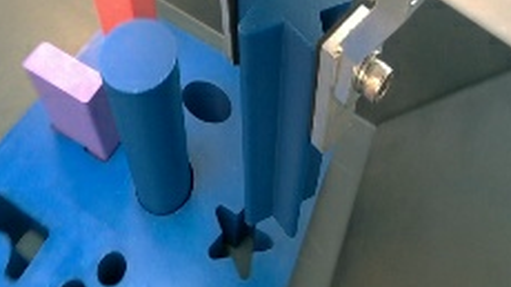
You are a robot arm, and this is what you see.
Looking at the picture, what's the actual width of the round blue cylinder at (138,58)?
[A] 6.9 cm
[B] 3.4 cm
[B] 3.4 cm
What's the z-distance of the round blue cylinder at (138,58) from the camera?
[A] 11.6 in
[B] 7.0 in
[B] 7.0 in
